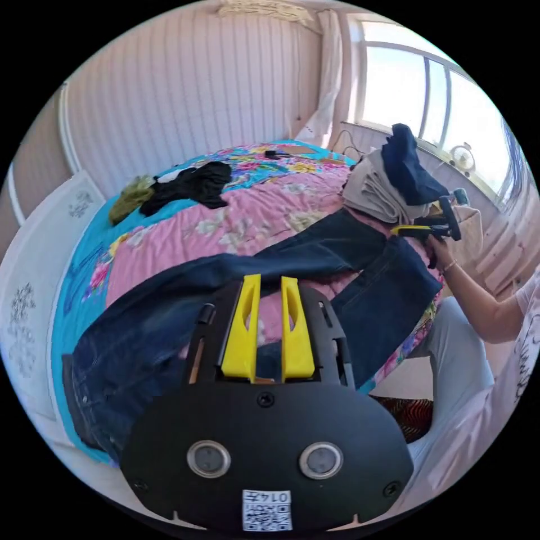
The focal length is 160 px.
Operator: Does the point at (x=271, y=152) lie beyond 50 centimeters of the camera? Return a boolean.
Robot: True
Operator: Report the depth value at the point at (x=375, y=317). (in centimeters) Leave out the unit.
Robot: 33.8
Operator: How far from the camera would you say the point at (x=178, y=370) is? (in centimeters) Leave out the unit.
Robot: 27.7
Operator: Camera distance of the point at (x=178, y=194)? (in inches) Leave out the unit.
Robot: 30.5
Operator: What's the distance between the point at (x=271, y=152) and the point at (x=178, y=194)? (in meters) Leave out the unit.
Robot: 0.880
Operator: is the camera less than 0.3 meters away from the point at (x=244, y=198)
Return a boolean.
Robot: False
